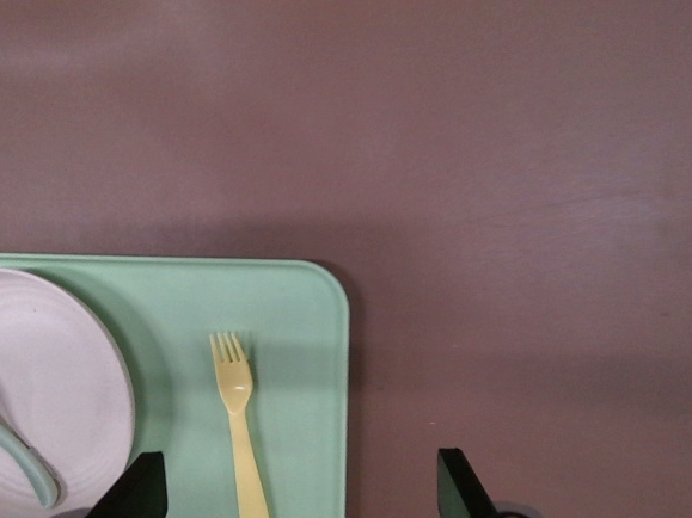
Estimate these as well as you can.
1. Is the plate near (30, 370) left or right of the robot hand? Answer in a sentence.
To reach the plate near (30, 370), the hand has to go left.
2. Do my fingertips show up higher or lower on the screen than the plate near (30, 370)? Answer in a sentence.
In the photo, the fingertips appear lower than the plate near (30, 370).
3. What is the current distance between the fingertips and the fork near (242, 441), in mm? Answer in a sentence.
The Euclidean distance from the gripper fingertips to the fork near (242, 441) is 175 millimeters.
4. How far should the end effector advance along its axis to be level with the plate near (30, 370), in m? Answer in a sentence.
Projected onto the approach axis, the distance from the fingertips to the plate near (30, 370) comes to 0.182 meters.
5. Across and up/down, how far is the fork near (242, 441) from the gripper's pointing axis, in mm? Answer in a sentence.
To center the fork near (242, 441) on the tool axis, the gripper moves 52 millimeters to the left and 66 millimeters down.
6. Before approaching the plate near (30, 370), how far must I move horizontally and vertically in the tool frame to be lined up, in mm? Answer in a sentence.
The in-plane displacement from the gripper axis to the plate near (30, 370) amounts to 215 millimeters to the left and 23 millimeters down.
